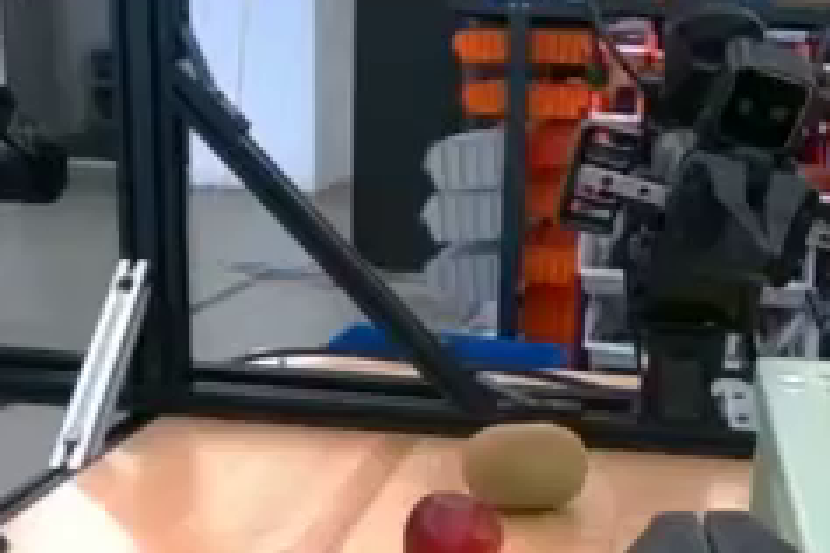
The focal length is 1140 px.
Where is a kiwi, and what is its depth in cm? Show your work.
Position in the image: (523, 456)
Edges: (464, 467), (586, 467)
Apparent size = 586 − 464 = 122 px
Actual size ≈ 7.0 cm
Distance from the camera = focal length × actual size / apparent size = 1140 × 7.0 / 122 = 65.4 cm
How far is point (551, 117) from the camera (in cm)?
275.8
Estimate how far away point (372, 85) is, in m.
4.160
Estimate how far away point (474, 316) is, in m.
2.940
